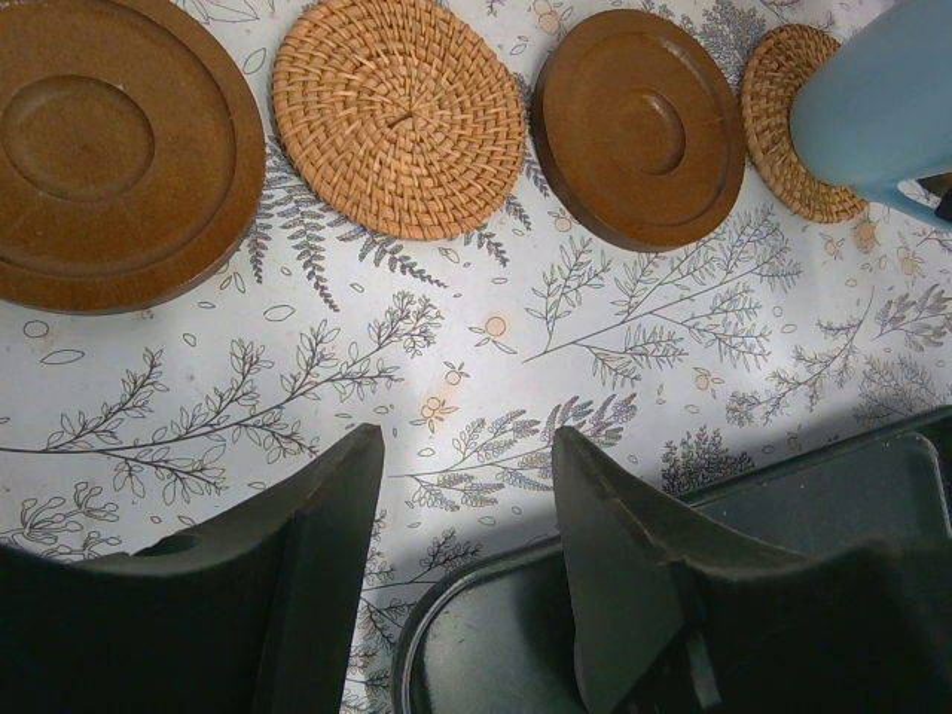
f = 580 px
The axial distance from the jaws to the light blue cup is 16.3 cm.
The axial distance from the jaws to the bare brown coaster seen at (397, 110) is 13.3 cm.
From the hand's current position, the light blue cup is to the right.
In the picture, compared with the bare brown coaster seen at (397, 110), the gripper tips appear lower.
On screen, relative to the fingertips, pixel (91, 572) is lower.
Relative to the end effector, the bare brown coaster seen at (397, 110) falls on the left.
